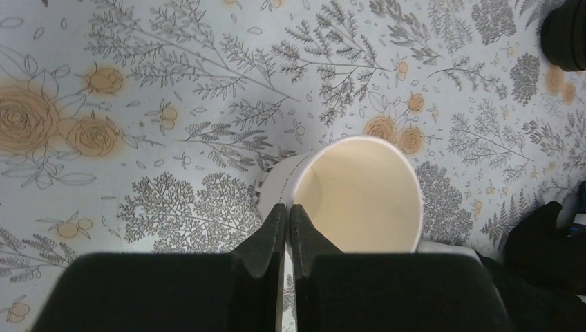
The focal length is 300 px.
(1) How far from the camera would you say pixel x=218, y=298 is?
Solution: That's 3.1 cm.
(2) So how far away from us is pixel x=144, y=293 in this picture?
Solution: It's roughly 3.1 cm from the lens.
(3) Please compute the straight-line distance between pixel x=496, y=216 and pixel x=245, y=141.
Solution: Around 34.4 cm.
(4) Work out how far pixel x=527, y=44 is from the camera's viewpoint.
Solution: Looks like 36.0 cm.
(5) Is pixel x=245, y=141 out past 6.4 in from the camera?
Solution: yes
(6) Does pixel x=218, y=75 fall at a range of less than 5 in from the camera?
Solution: no
